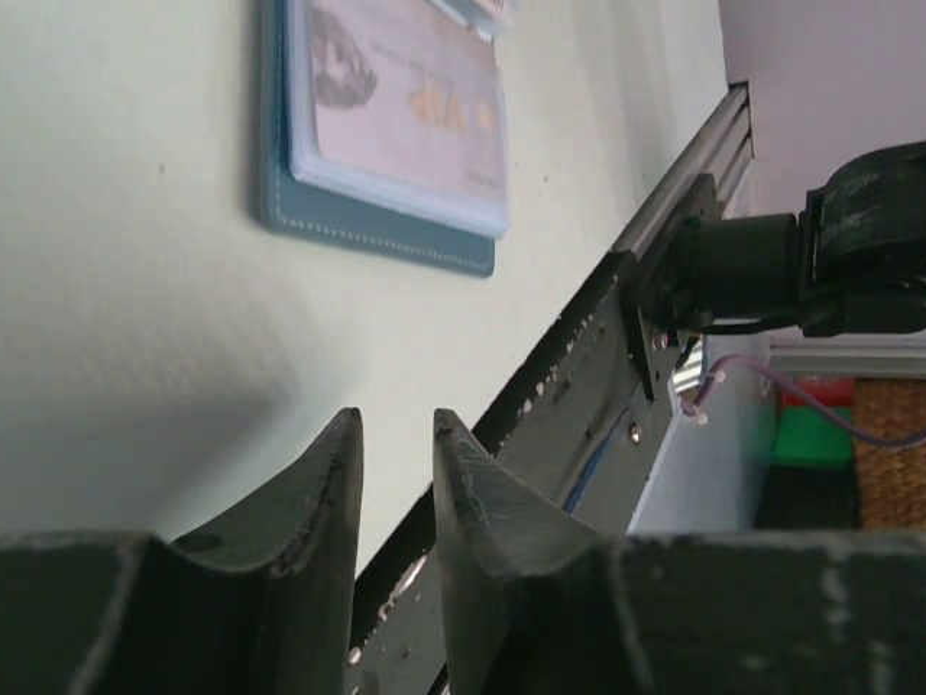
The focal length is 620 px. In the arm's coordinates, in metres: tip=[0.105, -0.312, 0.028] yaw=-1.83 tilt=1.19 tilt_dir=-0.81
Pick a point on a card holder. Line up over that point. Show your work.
Card holder: at (303, 210)
Where the gripper would land: (330, 419)
Error right in the image ≈ -0.016 m
Error up in the image ≈ 0.051 m
Image right, in the arm's axes = (cos(yaw), sin(yaw)) = (cos(-1.83), sin(-1.83)) = (-0.256, -0.967)
Image up, in the arm's axes = (-sin(yaw), cos(yaw)) = (0.967, -0.256)
Move = error right * image right + error up * image up = -0.016 * (-0.256, -0.967) + 0.051 * (0.967, -0.256) = (0.053, 0.002) m
New position = tip + move = (0.105, -0.312) + (0.053, 0.002) = (0.158, -0.310) m
Distance to move = sqrt(0.053^2 + 0.002^2) = 0.053 m
Already lined up (within 0.02 m)? 0.053 >= 0.02, so no
